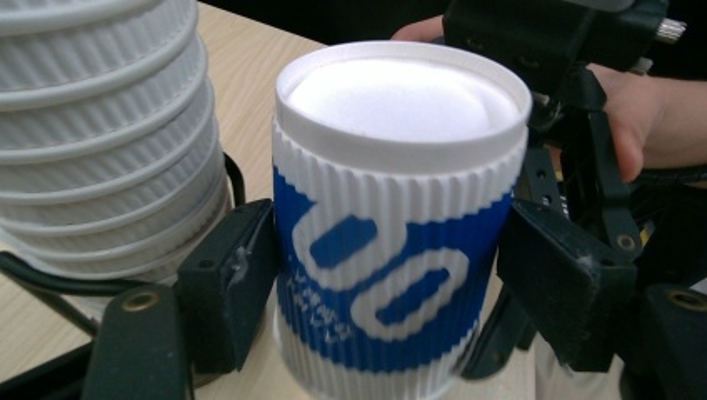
I'm trying to tell which is farther from the camera, the spot at pixel 504,364 or the spot at pixel 5,125.
The spot at pixel 504,364

Which is nearer to the camera, would you say: the spot at pixel 100,244 or the spot at pixel 235,110?
The spot at pixel 100,244

How much distance separates the camera from the spot at pixel 446,239? In inches, please.
3.3 inches

Has the spot at pixel 200,314 got more than 5 inches of space between it and the camera?
No

What's the distance from my viewpoint to the spot at pixel 229,259? In inches, please.
2.8 inches

Any idea how far the spot at pixel 5,125 is from the spot at pixel 504,364? In inches, please.
5.7 inches

